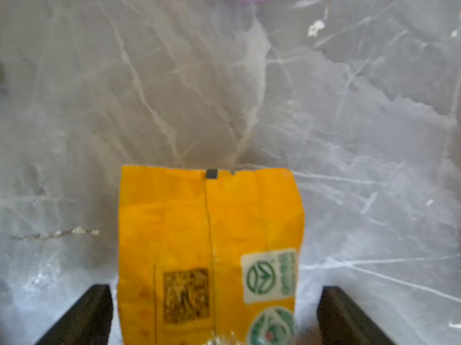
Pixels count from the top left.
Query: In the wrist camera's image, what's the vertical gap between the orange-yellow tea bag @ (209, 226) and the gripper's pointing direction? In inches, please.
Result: It's 1.1 inches up.
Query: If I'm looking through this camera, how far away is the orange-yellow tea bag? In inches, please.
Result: Approximately 3.4 inches.
